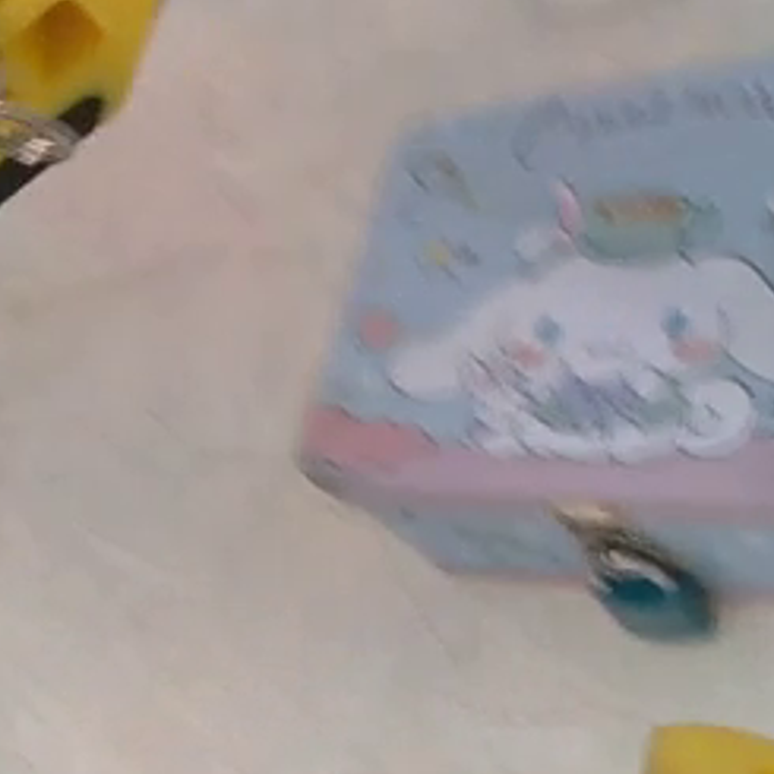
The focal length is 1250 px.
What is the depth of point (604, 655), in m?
0.353
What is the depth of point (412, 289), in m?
0.366
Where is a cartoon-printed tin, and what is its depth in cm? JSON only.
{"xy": [680, 339], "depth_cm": 30.3}
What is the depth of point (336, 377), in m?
0.365
